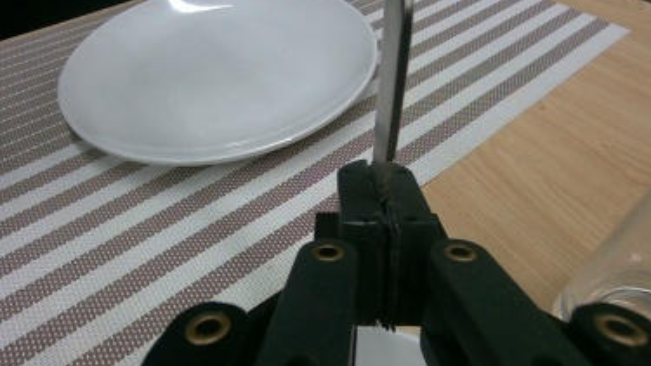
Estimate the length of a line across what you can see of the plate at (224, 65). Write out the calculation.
Actual size ~ 19.4 cm
Edge pixels: (59, 109), (374, 36)
Apparent size = sqrt((374 - 59)**2 + (109 - 36)**2) = 323 px
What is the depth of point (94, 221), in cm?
18.4
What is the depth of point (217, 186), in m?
0.196
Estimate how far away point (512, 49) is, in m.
0.272
